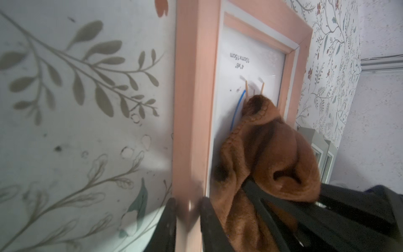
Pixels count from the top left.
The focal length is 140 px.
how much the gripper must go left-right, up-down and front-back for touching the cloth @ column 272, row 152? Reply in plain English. 6.2 centimetres right, 2.2 centimetres up and 2.5 centimetres forward, relative to the hand.
